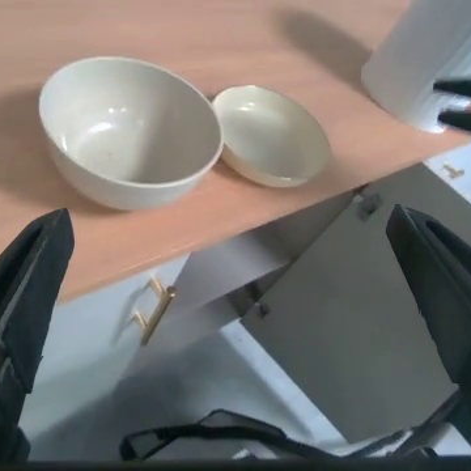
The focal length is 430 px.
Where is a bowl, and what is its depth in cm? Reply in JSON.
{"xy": [131, 126], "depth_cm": 39.9}
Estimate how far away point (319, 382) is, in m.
0.96
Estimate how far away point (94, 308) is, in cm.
38.3
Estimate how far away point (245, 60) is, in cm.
56.2
